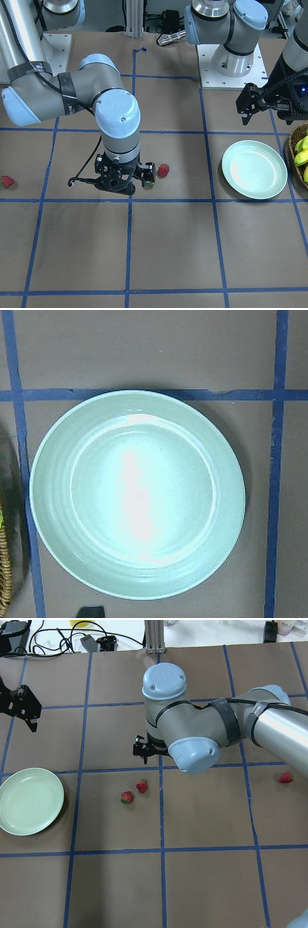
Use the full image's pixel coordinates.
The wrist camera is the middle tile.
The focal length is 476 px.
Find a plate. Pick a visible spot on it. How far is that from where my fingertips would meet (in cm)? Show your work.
Where the fingertips would meet: at (248, 614), depth ≈ 15.9 cm
Plate: at (135, 492), depth ≈ 44.9 cm
Ahead = object depth - fingertip depth = 44.9 - 15.9 = 29.0 cm
Right of the fingertips ≈ -8.6 cm
Down from the fingertips ≈ -4.5 cm
Distance = sqrt(ahead^2 + right^2 + down^2) = sqrt(29.0^2 + (-8.6)^2 + (-4.5)^2) = 30.6 cm
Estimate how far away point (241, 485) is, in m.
0.430
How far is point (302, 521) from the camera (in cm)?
46.1
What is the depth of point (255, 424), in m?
0.435
